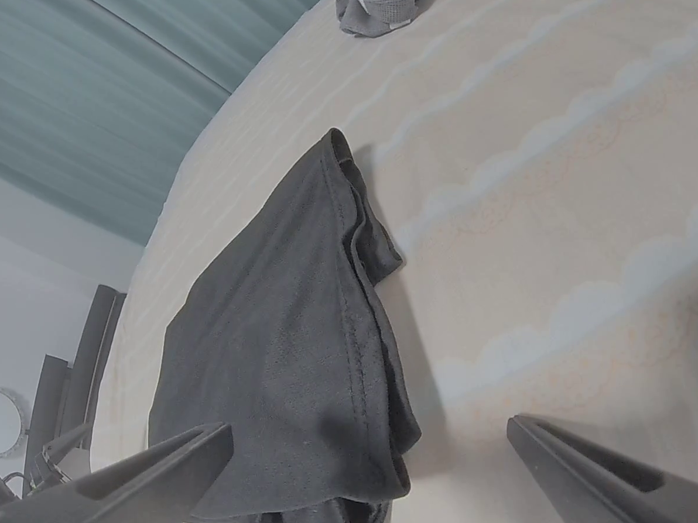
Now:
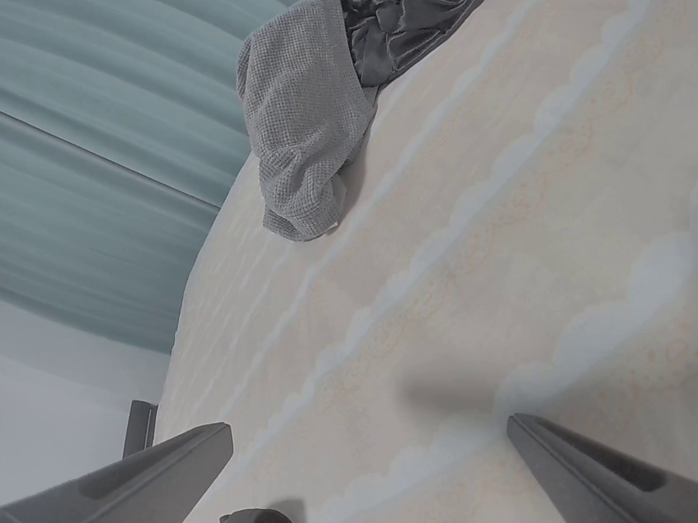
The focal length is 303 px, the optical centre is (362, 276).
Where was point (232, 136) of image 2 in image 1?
[261, 26]
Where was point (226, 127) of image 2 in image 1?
[259, 18]
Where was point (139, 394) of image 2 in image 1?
[106, 278]
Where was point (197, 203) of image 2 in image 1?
[211, 86]
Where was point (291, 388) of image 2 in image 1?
[360, 100]
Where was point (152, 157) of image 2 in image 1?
[178, 33]
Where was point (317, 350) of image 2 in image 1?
[391, 70]
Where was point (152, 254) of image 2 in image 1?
[152, 134]
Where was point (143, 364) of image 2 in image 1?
[116, 251]
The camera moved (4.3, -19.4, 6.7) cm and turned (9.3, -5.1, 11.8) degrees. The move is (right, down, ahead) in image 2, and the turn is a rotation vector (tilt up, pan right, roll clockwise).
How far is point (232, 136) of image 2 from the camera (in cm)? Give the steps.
In image 1: (261, 26)
Lens distortion: too large to triangulate
Estimated depth ≈ 125.4 cm
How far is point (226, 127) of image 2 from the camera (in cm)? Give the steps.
In image 1: (259, 18)
Lens distortion: too large to triangulate
Estimated depth ≈ 122.1 cm
